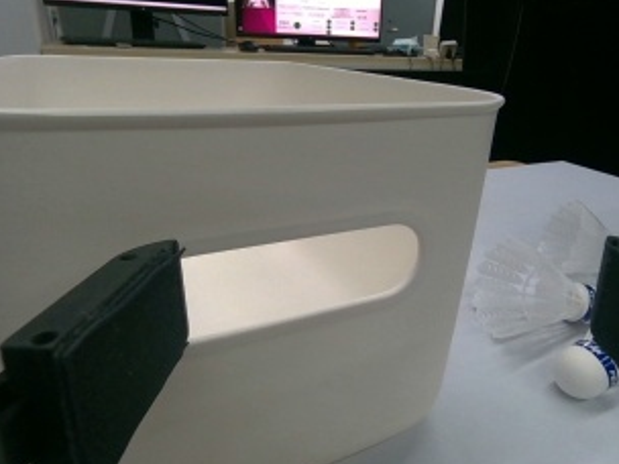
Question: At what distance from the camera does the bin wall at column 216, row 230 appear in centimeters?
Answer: 12

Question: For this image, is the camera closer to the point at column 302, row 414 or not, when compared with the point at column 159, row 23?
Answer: Yes.

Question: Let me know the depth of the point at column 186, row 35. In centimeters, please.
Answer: 198

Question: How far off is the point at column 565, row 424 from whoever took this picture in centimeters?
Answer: 20

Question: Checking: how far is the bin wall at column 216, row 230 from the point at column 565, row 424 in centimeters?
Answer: 19

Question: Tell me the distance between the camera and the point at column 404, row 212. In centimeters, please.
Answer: 14

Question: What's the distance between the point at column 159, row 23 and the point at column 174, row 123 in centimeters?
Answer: 211

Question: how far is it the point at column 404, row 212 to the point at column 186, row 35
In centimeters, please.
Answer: 211

